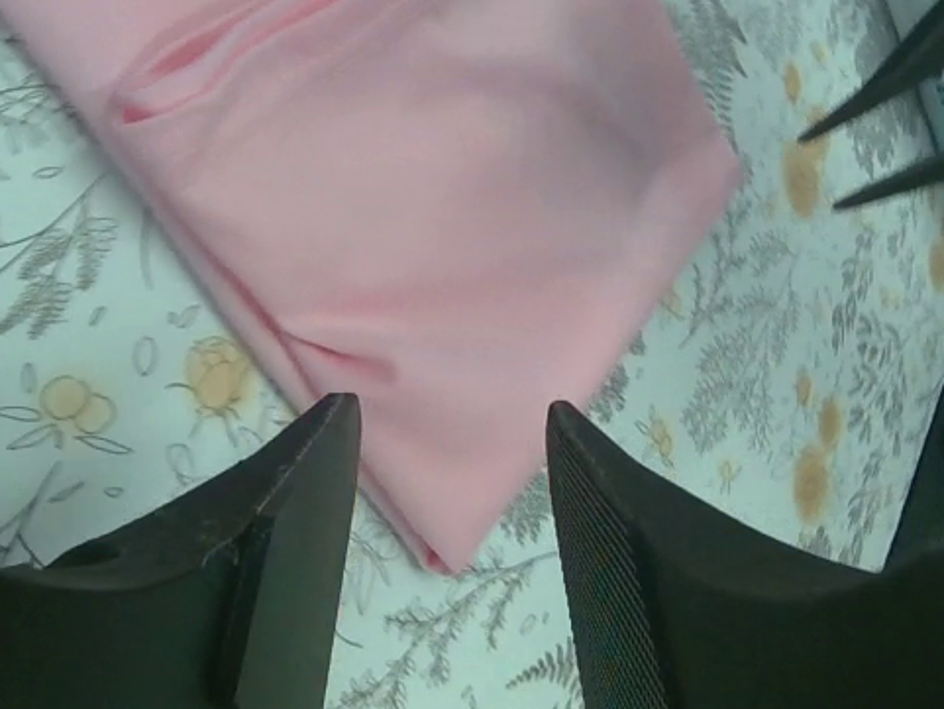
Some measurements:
The pink cloth near 383,73 is located 5.3in from the end effector's fingertips.
